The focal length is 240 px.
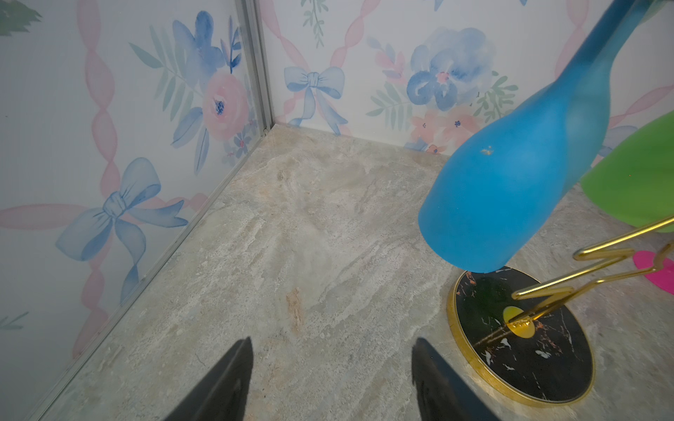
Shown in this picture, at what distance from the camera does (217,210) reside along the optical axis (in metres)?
0.41

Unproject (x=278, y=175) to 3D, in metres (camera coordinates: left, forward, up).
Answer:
(0.106, 0.469, 0.075)

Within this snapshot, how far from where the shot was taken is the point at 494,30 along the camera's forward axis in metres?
0.40

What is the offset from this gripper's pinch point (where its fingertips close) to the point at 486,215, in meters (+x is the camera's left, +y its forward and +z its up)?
(-0.104, 0.063, 0.051)

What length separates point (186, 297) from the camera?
0.31 meters

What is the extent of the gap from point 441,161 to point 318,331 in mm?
425

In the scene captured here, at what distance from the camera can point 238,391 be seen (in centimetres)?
8.0

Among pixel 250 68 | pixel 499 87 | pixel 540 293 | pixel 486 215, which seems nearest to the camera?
pixel 486 215

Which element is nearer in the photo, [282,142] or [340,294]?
[340,294]

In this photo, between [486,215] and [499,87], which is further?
[499,87]

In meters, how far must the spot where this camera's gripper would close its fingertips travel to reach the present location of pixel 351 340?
0.21

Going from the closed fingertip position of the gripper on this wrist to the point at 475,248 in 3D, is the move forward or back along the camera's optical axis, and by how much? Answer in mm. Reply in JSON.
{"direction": "forward", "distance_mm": 81}

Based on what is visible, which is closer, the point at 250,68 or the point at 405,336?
the point at 405,336

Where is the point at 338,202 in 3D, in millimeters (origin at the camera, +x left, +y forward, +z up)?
(-13, 431, 23)

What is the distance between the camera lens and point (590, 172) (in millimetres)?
255

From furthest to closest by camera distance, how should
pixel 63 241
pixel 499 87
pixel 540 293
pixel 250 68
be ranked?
pixel 250 68 → pixel 499 87 → pixel 63 241 → pixel 540 293

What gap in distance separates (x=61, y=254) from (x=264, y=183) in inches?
10.82

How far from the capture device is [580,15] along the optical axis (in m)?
0.37

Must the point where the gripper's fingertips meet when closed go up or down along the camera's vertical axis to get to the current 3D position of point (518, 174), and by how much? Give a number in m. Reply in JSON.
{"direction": "up", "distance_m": 0.074}

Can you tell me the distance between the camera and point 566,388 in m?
0.25

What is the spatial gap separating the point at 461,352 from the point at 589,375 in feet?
0.42

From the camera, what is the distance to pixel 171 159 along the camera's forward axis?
1.254 feet

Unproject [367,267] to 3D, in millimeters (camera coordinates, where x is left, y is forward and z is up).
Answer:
(-54, 351, -71)

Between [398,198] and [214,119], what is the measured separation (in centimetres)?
38.4

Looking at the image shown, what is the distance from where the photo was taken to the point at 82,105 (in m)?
0.25

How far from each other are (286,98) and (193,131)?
0.25m

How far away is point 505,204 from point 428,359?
116mm
